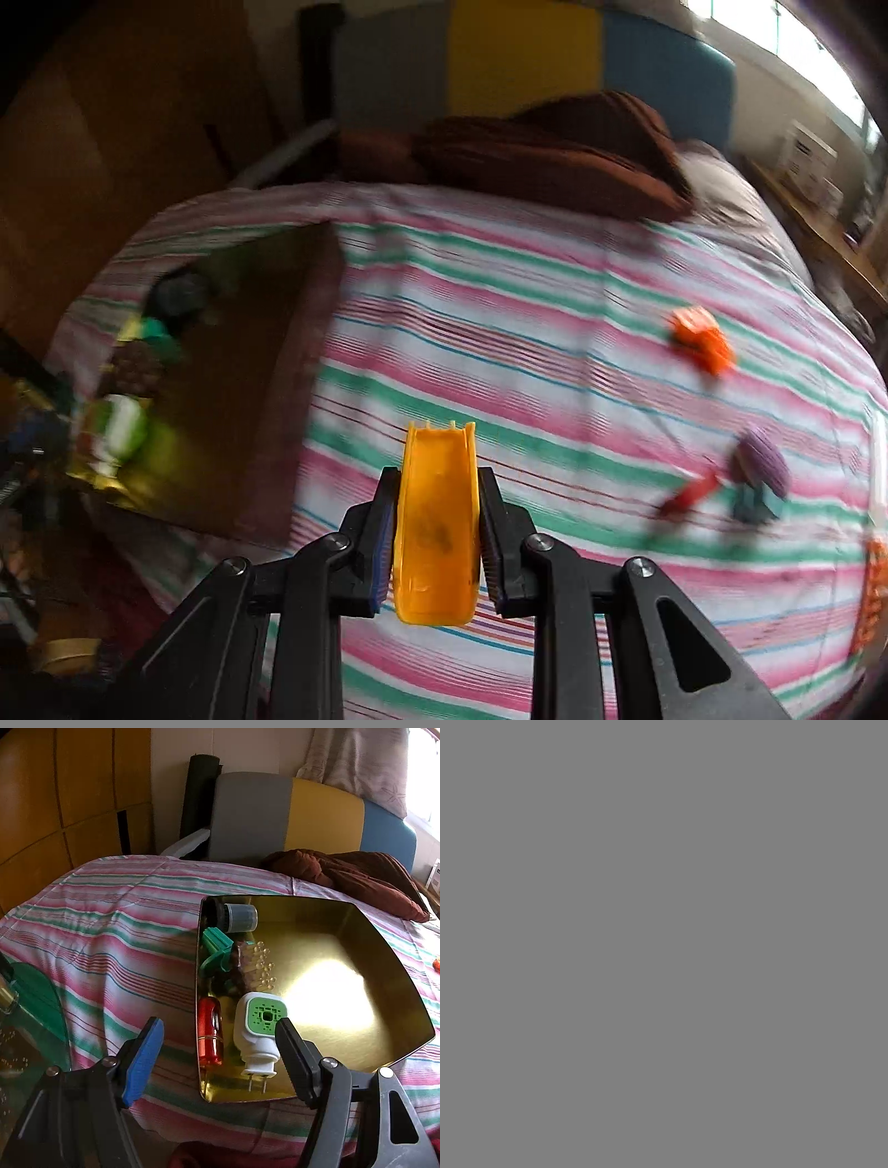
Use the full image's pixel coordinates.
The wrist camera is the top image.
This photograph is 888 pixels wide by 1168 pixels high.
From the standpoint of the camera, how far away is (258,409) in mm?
251

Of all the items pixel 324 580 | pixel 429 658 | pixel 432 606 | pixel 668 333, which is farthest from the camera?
pixel 668 333

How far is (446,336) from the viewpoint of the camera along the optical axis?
0.266 metres

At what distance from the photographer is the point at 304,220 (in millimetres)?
393

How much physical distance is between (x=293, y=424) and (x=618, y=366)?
0.248 m

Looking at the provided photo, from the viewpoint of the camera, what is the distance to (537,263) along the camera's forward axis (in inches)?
11.99

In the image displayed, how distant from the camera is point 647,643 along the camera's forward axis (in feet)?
0.136

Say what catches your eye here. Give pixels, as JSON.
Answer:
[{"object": "tray", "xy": [266, 399]}]

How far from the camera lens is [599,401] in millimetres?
229

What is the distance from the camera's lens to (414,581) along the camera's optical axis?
3.56 inches

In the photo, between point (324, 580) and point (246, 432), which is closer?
point (324, 580)

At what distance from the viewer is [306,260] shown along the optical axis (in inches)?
12.63

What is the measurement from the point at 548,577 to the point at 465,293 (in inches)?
10.09

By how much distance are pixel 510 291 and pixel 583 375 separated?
0.100 m

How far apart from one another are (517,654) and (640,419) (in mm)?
181

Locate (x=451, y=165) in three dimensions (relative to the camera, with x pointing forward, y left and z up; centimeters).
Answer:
(37.2, -2.0, 28.3)

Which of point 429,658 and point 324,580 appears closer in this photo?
point 324,580

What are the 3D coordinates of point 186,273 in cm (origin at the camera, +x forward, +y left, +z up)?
(31.4, 30.2, 13.7)
